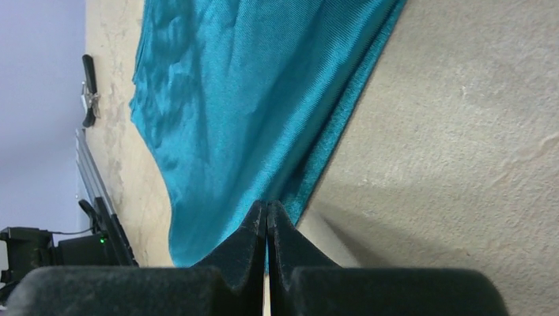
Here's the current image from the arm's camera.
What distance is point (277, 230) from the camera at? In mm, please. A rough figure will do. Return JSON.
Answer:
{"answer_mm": 104}
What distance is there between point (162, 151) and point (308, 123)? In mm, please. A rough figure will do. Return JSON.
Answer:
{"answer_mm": 178}
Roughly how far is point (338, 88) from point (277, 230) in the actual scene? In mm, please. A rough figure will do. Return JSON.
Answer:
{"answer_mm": 62}
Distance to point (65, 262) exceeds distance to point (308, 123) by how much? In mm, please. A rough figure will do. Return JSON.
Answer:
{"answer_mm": 271}
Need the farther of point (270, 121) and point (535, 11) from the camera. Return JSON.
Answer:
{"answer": "point (270, 121)"}
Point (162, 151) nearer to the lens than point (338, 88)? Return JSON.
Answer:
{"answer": false}
